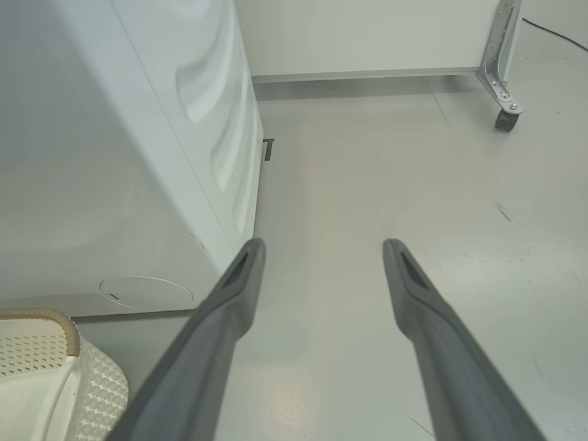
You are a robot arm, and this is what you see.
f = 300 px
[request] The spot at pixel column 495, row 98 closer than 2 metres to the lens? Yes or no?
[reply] Yes.
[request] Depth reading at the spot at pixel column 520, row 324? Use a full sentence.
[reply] Seen from the camera, the spot at pixel column 520, row 324 lies at a depth of 0.409 metres.
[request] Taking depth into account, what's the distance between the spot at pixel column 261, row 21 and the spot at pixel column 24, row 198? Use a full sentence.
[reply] Going straight from the spot at pixel column 261, row 21 to the spot at pixel column 24, row 198 covers 0.641 metres.
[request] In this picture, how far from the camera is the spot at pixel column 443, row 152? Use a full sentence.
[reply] The z-distance from the camera to the spot at pixel column 443, row 152 is 0.667 metres.
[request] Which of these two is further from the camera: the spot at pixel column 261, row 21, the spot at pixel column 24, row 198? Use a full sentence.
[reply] Between the spot at pixel column 24, row 198 and the spot at pixel column 261, row 21, the one that lies farther from the camera is the spot at pixel column 261, row 21.
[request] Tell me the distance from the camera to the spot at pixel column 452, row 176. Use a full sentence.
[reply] The photo places the spot at pixel column 452, row 176 at a depth of 0.616 metres.
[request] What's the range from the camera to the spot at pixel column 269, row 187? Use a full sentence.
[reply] The depth of the spot at pixel column 269, row 187 is 0.648 metres.
